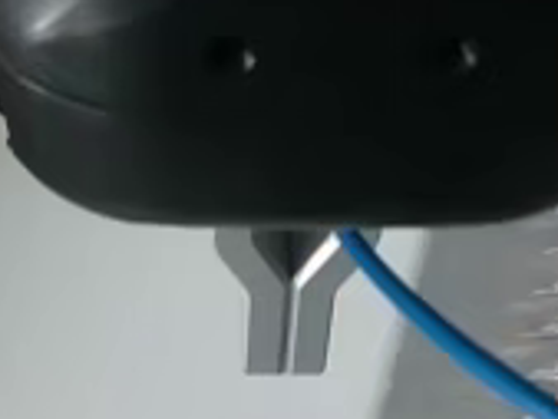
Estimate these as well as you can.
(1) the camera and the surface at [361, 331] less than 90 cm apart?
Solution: yes
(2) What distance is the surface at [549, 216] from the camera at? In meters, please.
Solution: 0.434 m
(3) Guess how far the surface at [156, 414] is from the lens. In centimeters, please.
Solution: 44.9 cm
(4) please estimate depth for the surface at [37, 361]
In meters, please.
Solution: 0.492 m
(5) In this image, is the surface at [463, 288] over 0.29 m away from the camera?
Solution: yes
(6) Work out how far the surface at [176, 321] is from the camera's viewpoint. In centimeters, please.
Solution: 47.5 cm
